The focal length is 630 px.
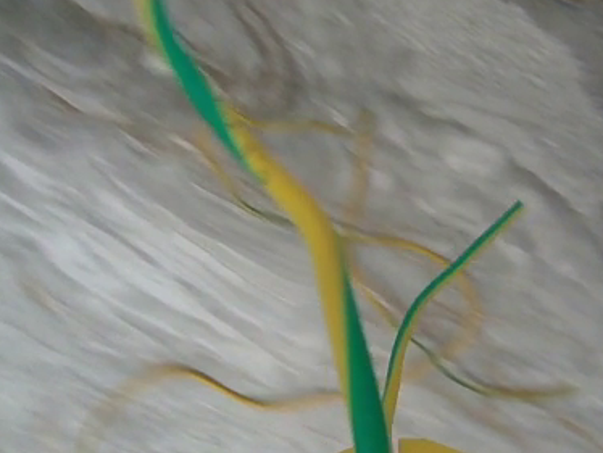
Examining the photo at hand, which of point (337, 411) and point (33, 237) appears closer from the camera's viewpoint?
point (337, 411)

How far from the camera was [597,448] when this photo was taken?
219 mm

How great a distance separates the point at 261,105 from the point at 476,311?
12.1cm

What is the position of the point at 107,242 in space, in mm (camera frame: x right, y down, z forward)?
(-79, 7, 271)

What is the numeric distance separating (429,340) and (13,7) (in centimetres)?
23.2

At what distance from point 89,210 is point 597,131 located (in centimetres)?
20.9

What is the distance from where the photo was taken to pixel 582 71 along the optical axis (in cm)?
24.0

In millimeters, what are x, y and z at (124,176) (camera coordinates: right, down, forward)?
(-72, -21, 273)

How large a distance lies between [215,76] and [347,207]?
0.080 meters

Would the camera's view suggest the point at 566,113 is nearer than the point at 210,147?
Yes

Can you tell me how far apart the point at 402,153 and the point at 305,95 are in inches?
1.86

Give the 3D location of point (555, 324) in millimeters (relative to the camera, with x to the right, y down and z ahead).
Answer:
(96, 37, 229)

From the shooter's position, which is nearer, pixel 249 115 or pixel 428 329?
pixel 428 329

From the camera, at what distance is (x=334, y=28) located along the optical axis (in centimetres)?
26.4

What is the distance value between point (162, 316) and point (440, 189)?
12.3 centimetres

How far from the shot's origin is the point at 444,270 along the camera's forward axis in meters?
0.240

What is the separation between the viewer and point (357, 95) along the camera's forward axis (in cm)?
25.7

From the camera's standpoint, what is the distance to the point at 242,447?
0.247m

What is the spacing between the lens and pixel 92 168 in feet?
0.908

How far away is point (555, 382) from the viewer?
226 millimetres

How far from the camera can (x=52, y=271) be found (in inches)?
10.78
